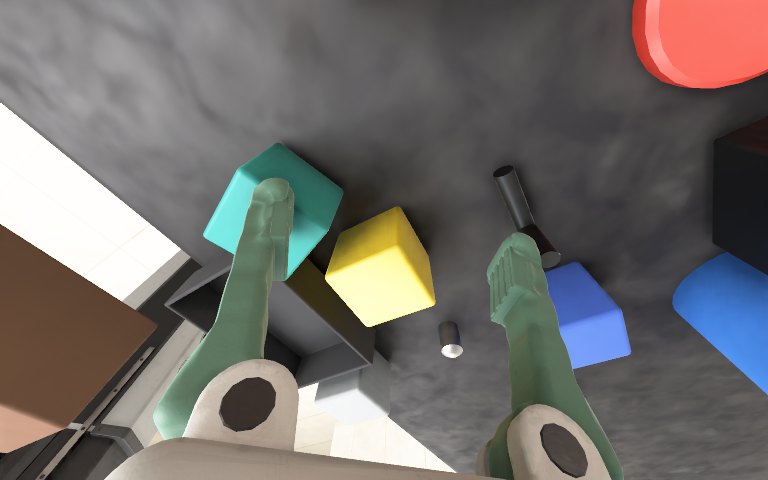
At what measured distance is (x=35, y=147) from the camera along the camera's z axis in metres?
1.084

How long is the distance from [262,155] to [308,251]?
55 mm

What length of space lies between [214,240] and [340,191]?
7.5 cm

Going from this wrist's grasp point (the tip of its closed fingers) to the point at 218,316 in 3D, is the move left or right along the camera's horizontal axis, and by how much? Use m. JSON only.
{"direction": "left", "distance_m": 0.047}

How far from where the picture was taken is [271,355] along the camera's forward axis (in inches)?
9.57

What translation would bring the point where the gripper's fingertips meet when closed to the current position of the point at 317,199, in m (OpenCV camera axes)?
(-0.043, -0.017, 0.012)

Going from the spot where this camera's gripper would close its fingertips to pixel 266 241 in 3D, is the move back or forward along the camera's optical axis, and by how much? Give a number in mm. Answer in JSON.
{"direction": "back", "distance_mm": 44}

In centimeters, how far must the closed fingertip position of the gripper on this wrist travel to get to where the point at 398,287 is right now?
3.8

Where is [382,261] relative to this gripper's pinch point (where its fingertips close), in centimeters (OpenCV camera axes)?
(-0.8, 1.6, 1.1)

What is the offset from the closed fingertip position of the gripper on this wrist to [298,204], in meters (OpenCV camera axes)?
(-0.049, -0.013, -0.002)

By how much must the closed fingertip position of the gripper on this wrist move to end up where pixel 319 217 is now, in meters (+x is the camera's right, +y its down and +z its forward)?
(-0.039, -0.007, 0.002)

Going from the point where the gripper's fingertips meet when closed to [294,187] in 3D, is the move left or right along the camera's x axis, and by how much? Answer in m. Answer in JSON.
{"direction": "left", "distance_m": 0.053}

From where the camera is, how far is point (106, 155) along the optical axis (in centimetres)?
17.3

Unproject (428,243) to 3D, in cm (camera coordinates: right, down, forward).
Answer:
(3.3, 0.3, 19.9)

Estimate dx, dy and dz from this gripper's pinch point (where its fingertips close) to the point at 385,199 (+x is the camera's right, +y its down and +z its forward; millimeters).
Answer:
(-6, -22, 46)

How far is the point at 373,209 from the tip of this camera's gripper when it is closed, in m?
0.055

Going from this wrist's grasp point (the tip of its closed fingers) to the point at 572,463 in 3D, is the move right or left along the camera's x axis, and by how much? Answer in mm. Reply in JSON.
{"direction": "right", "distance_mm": 31}

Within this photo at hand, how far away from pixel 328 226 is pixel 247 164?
0.154 ft

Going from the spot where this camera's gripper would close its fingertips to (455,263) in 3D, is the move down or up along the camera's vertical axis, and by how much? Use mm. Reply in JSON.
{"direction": "down", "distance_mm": 23}

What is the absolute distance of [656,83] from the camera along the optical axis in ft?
0.456
